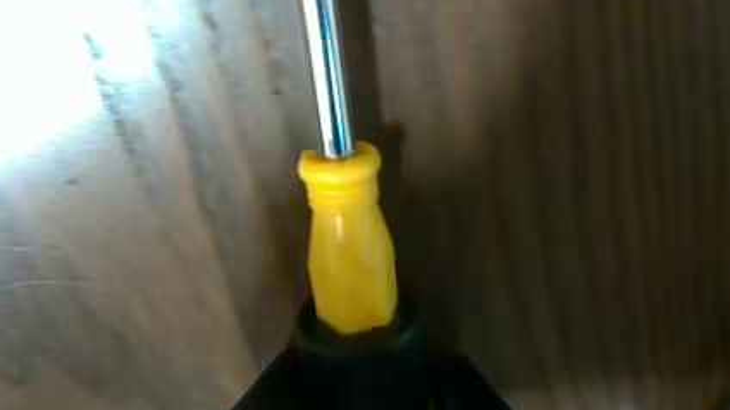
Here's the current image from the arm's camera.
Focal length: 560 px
distance camera to the yellow-handled screwdriver at pixel x=346, y=243 (mm) ... 74
distance camera to the point at x=686, y=109 (mm) ... 77
distance camera to the point at x=185, y=340 (mm) ... 92
